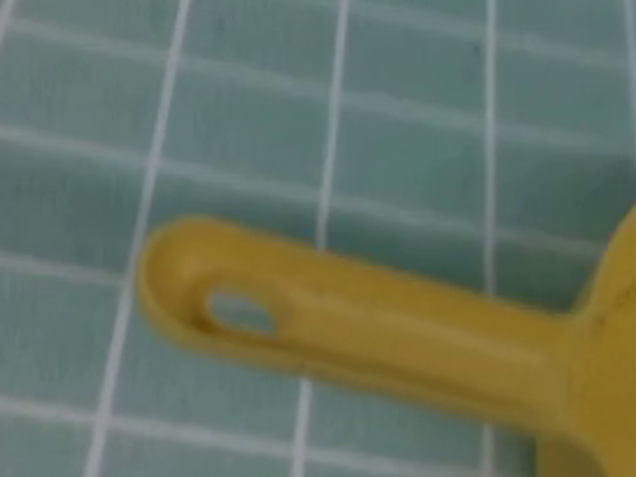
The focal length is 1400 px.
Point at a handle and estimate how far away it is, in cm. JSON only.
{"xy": [241, 294], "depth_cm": 32.3}
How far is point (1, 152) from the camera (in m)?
0.404
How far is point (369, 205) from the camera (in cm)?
42.7
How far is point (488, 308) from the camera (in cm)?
34.1
